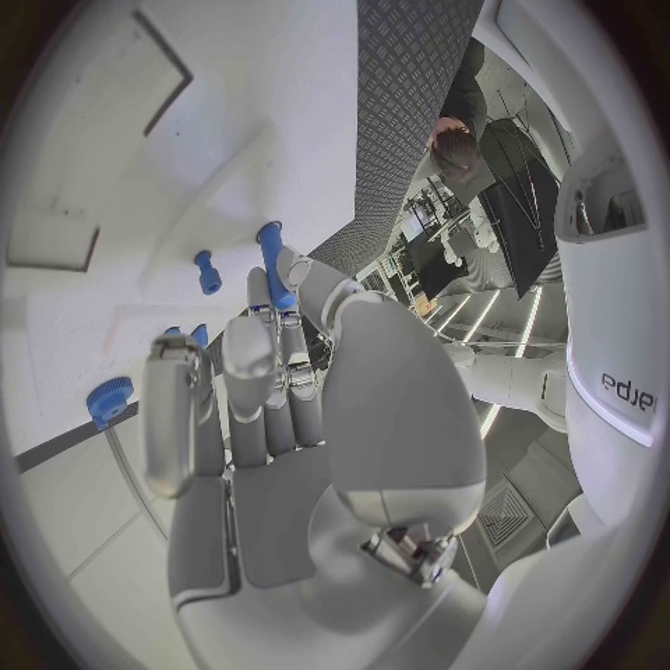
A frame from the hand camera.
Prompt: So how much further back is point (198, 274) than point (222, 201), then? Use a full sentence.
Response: Depth-wise, point (198, 274) exceeds point (222, 201) by 1.3 in.

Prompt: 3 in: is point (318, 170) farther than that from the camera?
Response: yes

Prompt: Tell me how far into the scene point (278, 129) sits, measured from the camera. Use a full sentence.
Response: The range from the camera to point (278, 129) is 2.7 in.

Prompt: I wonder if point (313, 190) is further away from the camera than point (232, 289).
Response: no

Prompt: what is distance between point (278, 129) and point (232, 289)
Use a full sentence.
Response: Going straight from point (278, 129) to point (232, 289) covers 5.1 in.

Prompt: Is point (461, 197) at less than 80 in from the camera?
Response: yes

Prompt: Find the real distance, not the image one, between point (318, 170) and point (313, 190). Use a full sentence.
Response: Point (313, 190) lies at a distance from point (318, 170) of about 0.6 in.

